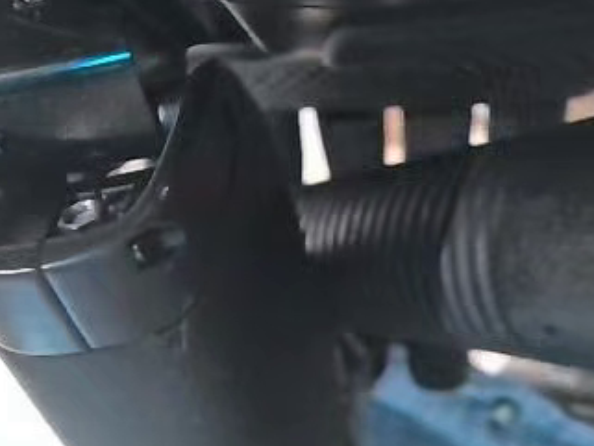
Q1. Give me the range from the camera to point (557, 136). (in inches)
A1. 2.6in.

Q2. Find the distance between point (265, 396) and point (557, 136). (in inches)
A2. 1.9in.

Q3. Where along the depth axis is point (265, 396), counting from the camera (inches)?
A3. 2.7in.

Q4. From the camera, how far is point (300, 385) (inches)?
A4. 2.8in.

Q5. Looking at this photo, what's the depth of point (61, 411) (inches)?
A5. 2.6in.

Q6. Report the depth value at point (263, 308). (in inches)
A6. 2.6in.

